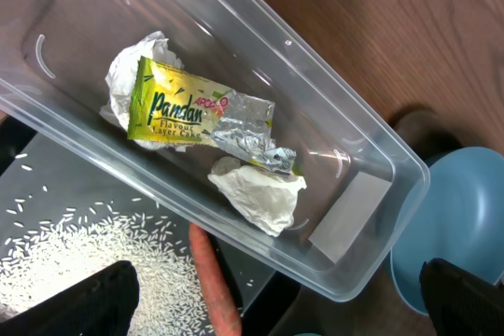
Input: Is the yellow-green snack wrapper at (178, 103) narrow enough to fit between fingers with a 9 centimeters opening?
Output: yes
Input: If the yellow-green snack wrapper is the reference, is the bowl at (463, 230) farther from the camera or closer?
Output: farther
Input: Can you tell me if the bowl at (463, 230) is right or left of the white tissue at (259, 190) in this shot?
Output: right
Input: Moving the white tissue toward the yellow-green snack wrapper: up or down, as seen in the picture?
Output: up
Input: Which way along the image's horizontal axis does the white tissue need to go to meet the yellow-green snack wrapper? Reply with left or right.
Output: left
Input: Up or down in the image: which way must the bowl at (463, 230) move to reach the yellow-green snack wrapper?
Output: up
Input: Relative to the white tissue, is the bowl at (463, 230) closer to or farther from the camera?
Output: farther
